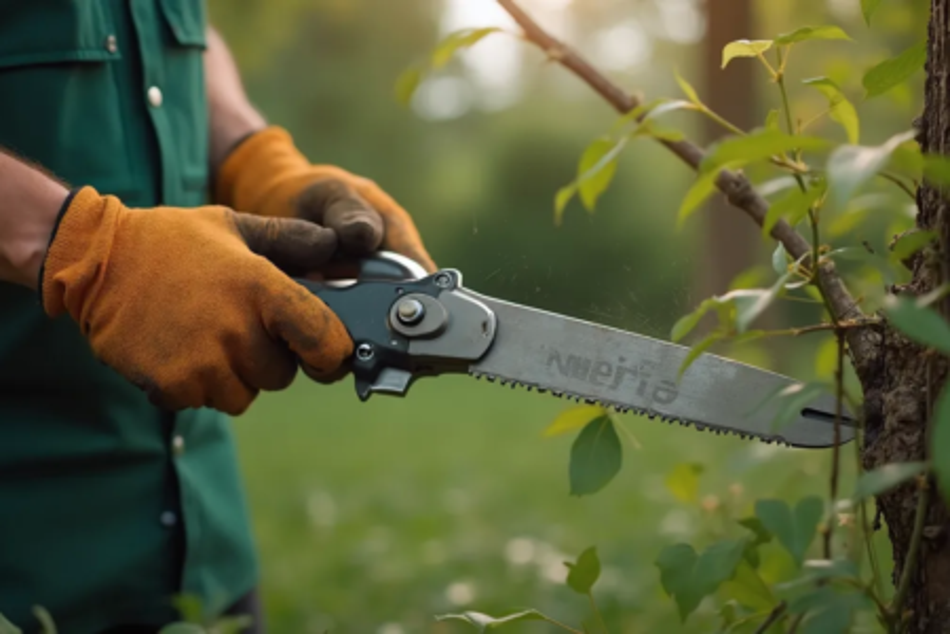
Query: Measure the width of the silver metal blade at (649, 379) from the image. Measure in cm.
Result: 4.1 centimeters.
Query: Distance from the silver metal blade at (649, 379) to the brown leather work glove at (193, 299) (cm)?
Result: 26.5 centimeters.
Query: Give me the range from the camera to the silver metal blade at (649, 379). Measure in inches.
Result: 37.3 inches.
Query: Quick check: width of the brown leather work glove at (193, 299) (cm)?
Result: 11.9 centimeters.
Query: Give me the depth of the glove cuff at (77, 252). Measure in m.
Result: 0.984 meters.
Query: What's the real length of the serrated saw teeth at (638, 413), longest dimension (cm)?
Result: 18.0 centimeters.
